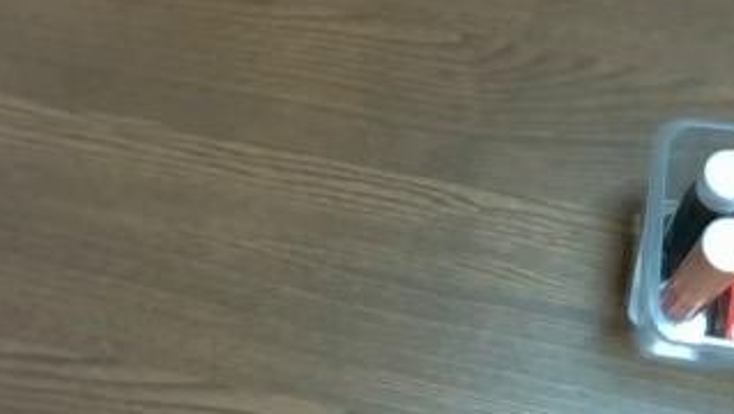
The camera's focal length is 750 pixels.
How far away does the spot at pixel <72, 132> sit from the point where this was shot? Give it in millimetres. About 575 mm from the camera.
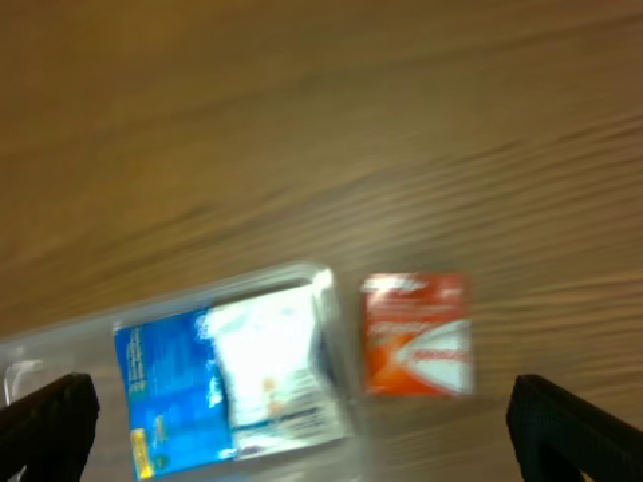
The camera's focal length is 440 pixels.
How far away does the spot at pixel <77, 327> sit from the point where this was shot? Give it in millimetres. About 374 mm from the camera.
